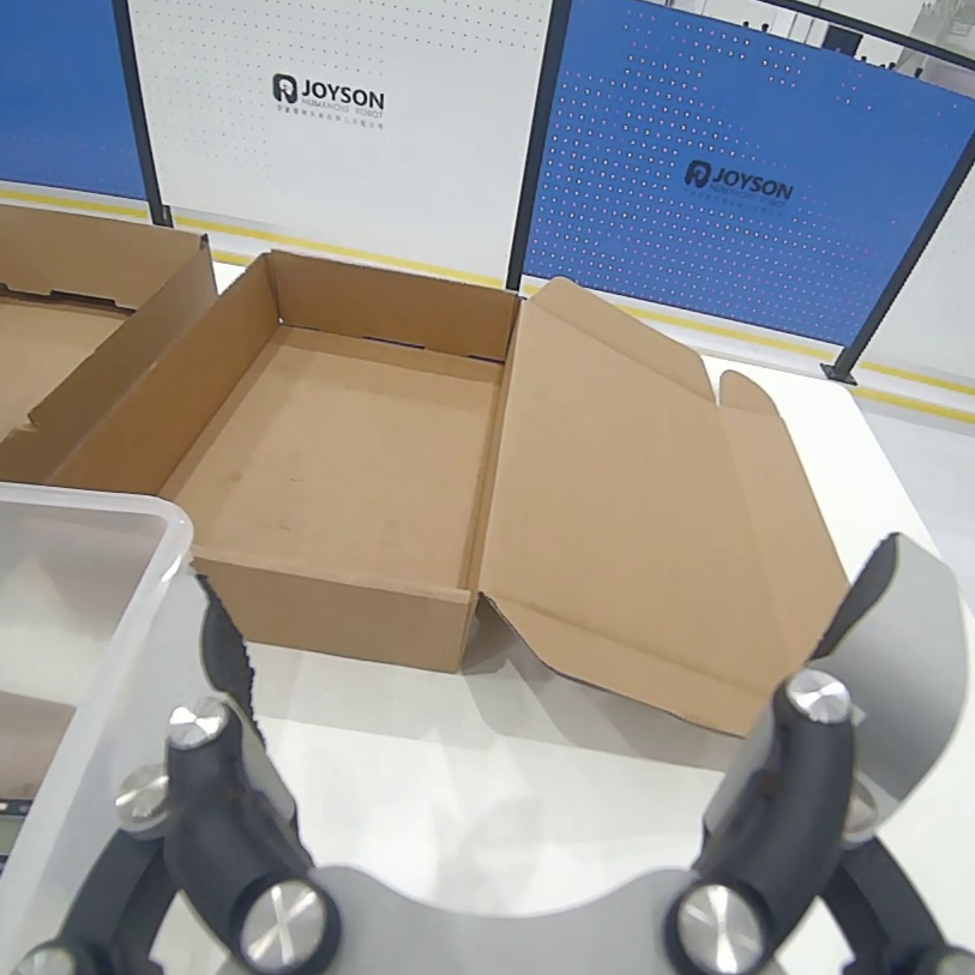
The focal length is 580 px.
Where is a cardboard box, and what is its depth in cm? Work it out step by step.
Position in the image: (378, 450)
Opposite edges: (117, 404), (831, 541)
Size in the image = √((831 − 117)² + (541 − 404)²) = 727 px
Actual size ≈ 48.3 cm
Distance from the camera = focal length × actual size / size in the image = 580 × 48.3 / 727 = 38.5 cm
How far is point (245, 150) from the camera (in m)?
2.12
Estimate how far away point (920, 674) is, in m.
0.07
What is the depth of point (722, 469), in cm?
44.9
